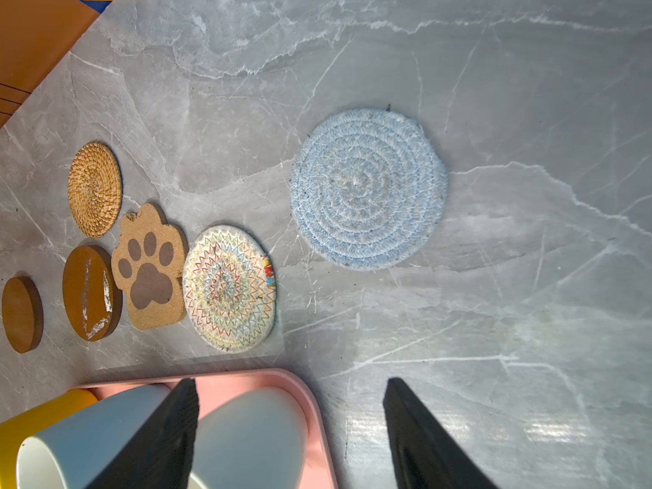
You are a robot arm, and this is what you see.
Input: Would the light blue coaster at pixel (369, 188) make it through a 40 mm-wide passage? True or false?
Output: false
